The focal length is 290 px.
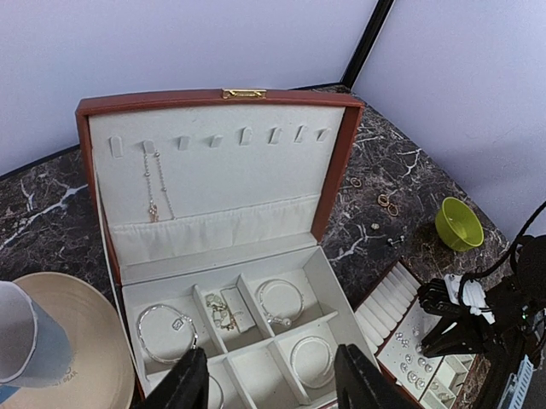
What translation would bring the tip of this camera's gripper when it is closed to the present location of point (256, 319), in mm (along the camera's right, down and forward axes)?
(-13, 71, 215)

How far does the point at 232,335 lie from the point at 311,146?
0.711 feet

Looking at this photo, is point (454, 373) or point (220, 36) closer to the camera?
point (454, 373)

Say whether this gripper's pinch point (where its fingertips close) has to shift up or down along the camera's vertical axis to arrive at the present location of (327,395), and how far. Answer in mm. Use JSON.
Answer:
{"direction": "down", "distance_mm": 149}

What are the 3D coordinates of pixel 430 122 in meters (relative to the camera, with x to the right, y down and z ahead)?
(0.460, -0.233, 0.707)

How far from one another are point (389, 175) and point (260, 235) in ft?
1.228

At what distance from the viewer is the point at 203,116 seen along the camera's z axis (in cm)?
20.9

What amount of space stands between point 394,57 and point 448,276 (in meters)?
0.694

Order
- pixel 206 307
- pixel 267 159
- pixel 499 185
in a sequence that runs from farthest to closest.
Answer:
pixel 499 185 > pixel 206 307 > pixel 267 159

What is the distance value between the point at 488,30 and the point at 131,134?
787 mm

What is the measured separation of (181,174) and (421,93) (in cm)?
74.0

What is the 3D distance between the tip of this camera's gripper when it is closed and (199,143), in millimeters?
174

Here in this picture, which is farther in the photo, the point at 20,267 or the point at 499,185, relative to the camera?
the point at 499,185

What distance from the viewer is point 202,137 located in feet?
0.723

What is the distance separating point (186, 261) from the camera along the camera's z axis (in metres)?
0.285

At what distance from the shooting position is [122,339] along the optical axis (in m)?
0.251

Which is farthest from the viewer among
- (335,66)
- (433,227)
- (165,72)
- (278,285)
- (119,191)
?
(335,66)

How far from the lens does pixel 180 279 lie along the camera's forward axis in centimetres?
27.9

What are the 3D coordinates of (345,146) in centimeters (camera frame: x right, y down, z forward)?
(7.8, -5.7, 27.5)

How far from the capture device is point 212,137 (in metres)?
0.224

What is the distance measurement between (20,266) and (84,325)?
0.411ft

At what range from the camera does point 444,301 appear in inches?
9.50

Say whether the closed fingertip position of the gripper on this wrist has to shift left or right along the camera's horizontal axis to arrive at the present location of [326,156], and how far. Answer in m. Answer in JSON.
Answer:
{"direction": "right", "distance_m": 0.058}

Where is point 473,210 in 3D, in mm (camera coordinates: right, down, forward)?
(508, 12, 591)

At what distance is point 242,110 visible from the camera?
0.219 meters

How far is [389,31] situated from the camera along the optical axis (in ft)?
2.244

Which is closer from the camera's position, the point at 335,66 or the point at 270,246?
the point at 270,246
